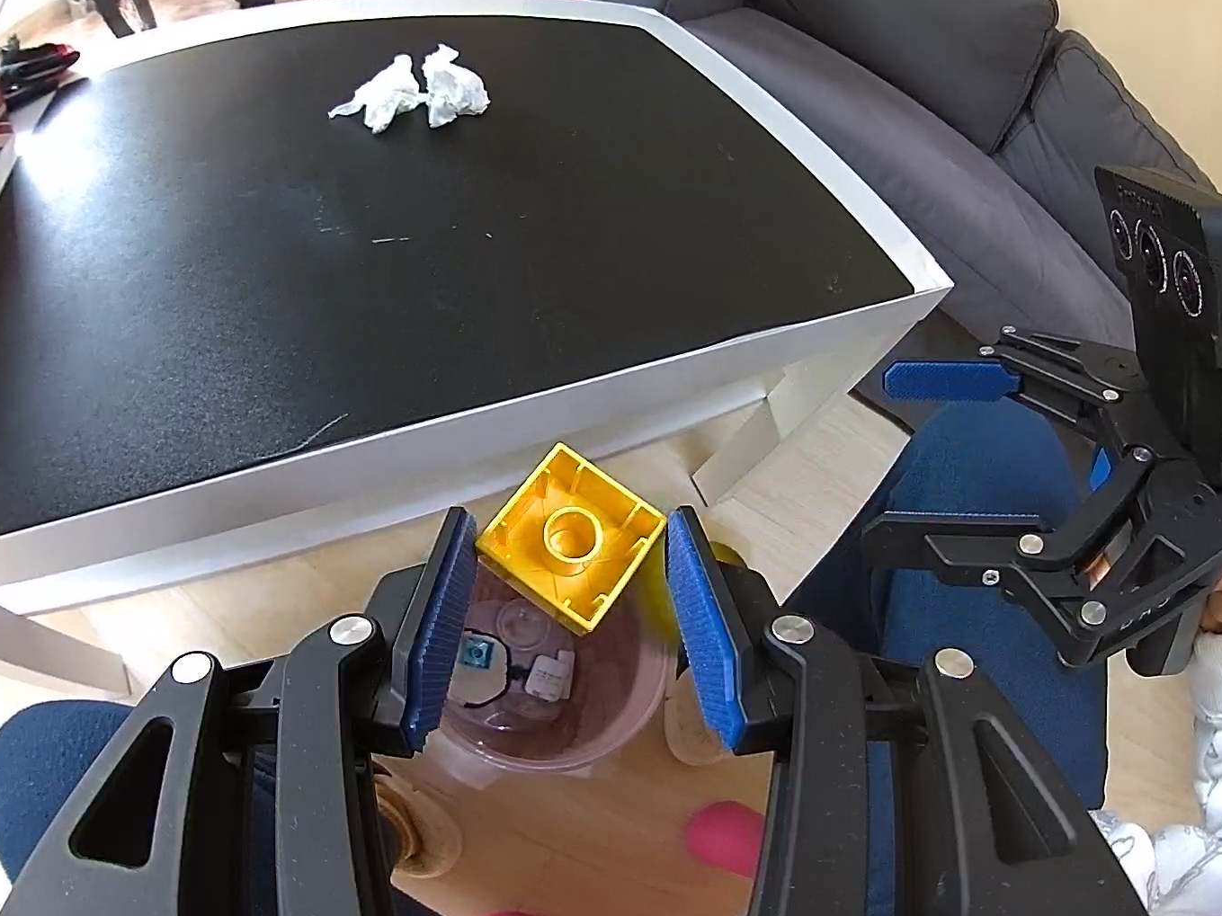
- With view-space z negative in front of the camera, would the yellow toy brick at [572, 537] or the tissue at [452, 91] have a z of greater magnitude? Answer the tissue at [452, 91] or the yellow toy brick at [572, 537].
- the tissue
- With two side-by-side cameras at this spot, which would have the bigger pixel offset between views: the yellow toy brick at [572, 537] or the tissue at [452, 91]?
- the yellow toy brick
- Turn the image a quarter turn anticlockwise: which of the yellow toy brick at [572, 537] or the tissue at [452, 91] is then nearer the right-hand edge?
- the yellow toy brick
